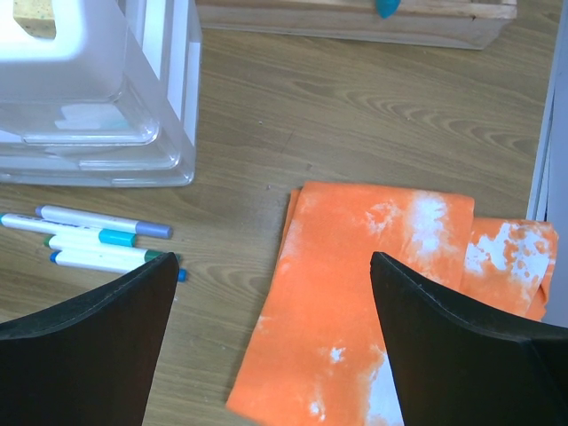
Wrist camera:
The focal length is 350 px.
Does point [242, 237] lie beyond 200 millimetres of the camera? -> yep
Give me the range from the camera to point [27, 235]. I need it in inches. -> roughly 12.8 inches
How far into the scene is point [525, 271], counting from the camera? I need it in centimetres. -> roughly 31.9 centimetres
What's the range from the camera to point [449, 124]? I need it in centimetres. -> roughly 38.0 centimetres
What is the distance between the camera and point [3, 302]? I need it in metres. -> roughly 0.316 metres
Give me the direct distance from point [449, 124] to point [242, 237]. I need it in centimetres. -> roughly 25.6 centimetres
